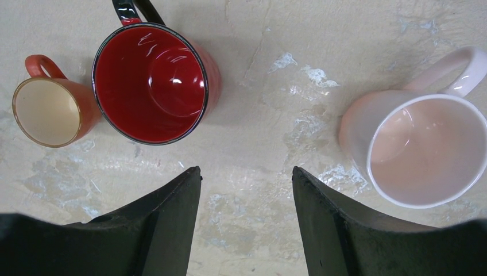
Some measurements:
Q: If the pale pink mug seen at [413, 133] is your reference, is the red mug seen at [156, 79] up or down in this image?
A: up
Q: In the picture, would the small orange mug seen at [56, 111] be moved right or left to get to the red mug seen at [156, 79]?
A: right
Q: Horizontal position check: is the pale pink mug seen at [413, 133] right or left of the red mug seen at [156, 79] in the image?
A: right
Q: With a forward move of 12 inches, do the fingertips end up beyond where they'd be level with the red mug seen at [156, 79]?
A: yes
